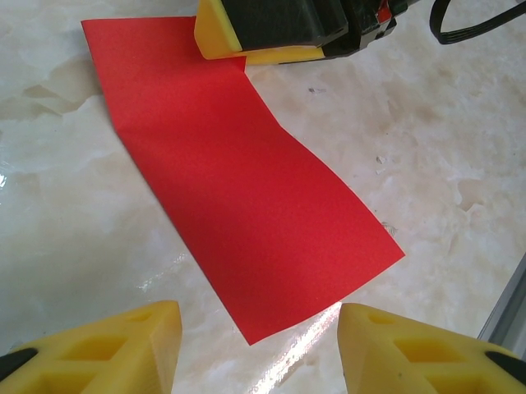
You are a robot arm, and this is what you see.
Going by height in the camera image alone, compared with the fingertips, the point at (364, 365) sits lower.
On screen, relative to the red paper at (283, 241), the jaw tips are lower.
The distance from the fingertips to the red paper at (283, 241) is 0.099 meters.
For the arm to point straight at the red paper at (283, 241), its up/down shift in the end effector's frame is 0.034 meters down.
